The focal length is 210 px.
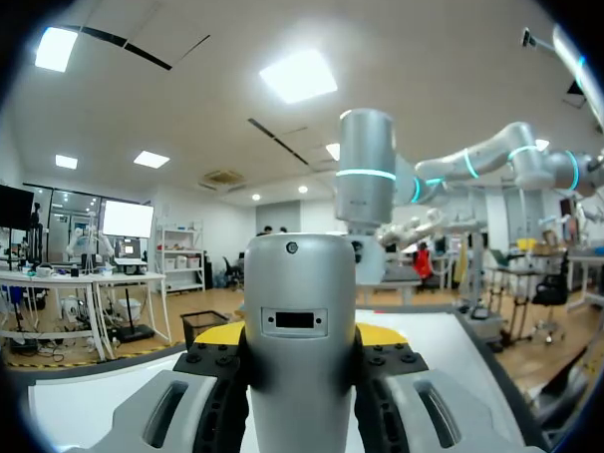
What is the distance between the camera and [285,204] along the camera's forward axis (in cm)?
604.0

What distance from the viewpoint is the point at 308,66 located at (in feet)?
4.874

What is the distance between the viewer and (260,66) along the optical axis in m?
1.551

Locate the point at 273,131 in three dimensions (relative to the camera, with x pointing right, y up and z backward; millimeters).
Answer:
(-399, 1336, -2733)

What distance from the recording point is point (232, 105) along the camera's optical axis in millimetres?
2091

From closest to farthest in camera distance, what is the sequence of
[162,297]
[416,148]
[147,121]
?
[162,297], [147,121], [416,148]

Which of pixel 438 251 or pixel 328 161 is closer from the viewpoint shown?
pixel 328 161

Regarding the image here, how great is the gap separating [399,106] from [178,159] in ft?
11.738

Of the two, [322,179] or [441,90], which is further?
[322,179]

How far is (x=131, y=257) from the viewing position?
1.734m

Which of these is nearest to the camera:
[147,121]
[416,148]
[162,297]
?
[162,297]

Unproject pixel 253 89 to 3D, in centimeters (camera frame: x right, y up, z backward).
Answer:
(-51.7, 146.7, -187.0)

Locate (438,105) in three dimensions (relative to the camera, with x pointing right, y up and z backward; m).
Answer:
(1.632, 1.488, -1.850)

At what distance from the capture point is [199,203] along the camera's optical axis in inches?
200.93

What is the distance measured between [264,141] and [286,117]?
686mm

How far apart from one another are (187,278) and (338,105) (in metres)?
4.824

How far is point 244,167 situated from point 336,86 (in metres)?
2.559

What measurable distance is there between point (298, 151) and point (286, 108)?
3.690 feet

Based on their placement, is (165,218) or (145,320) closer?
(145,320)

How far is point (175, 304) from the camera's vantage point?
123.30 inches

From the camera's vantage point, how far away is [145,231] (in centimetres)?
187.5

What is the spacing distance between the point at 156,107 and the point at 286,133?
183.4cm

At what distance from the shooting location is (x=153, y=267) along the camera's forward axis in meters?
3.899
